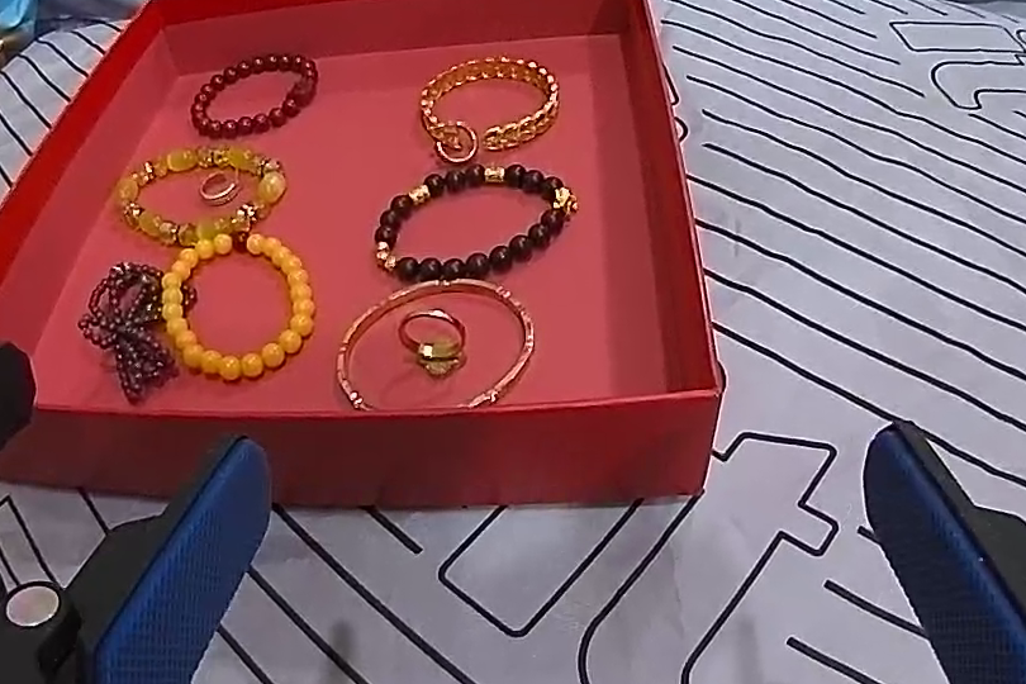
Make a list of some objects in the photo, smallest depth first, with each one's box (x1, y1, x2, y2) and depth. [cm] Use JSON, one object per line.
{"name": "gold ring", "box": [396, 308, 466, 379], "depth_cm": 23.2}
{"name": "gold bangle", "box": [160, 232, 315, 381], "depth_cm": 23.2}
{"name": "black bead bracelet", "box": [375, 165, 579, 281], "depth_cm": 27.7}
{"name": "gold bangle", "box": [114, 146, 288, 247], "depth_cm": 29.3}
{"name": "gold bangle", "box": [419, 56, 560, 165], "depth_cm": 31.2}

